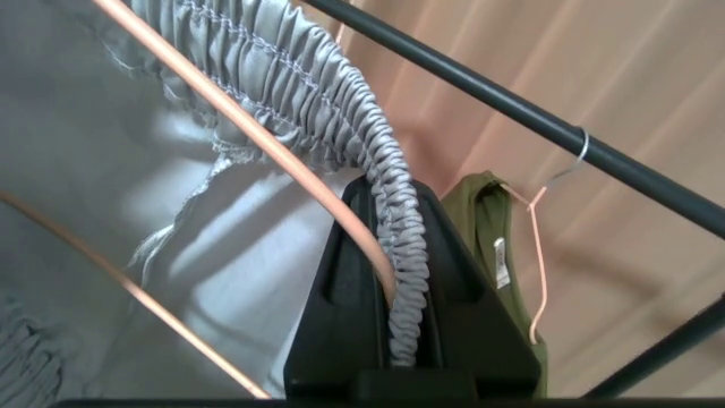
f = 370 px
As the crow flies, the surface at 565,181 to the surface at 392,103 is 28.3 cm.
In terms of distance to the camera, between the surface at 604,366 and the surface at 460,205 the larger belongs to the surface at 604,366.
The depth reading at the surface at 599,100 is 48.9 cm.
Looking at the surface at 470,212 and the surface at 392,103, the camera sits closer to the surface at 470,212.
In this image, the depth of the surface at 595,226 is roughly 53.8 cm.
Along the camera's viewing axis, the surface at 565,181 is 52.9 cm out.
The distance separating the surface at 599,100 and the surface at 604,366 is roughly 48.9 cm.
